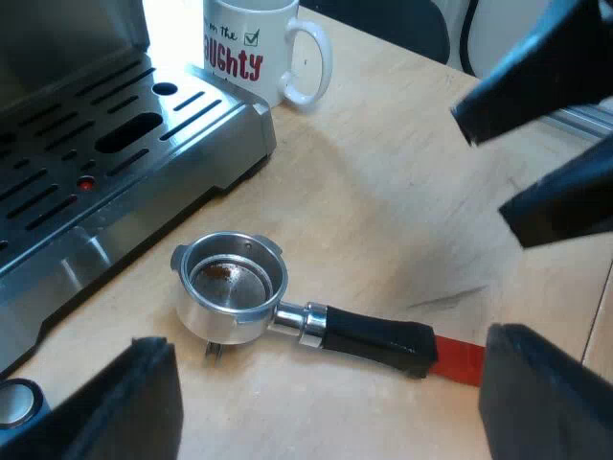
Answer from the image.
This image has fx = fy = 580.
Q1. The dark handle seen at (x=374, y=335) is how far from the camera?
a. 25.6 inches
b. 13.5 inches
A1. b

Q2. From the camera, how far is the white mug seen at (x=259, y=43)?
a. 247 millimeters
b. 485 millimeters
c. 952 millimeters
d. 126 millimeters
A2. b

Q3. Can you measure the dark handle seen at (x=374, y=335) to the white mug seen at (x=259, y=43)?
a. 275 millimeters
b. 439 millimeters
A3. a

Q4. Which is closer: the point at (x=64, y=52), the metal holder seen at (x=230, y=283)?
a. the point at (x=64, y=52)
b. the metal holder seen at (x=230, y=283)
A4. b

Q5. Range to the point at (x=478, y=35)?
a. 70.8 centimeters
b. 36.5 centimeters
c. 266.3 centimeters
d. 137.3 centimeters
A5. d

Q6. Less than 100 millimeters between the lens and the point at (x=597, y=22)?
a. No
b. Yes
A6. a

